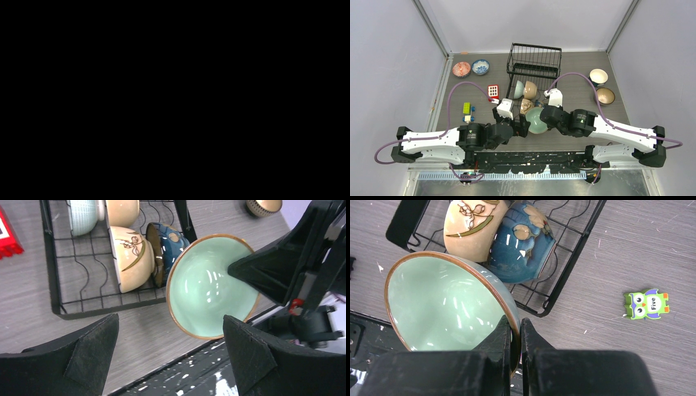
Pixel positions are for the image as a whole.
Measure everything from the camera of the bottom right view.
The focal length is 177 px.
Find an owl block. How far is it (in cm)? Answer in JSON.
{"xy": [646, 304], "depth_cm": 31.3}
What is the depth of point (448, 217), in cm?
21.9
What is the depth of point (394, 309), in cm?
14.7
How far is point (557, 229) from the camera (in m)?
0.331
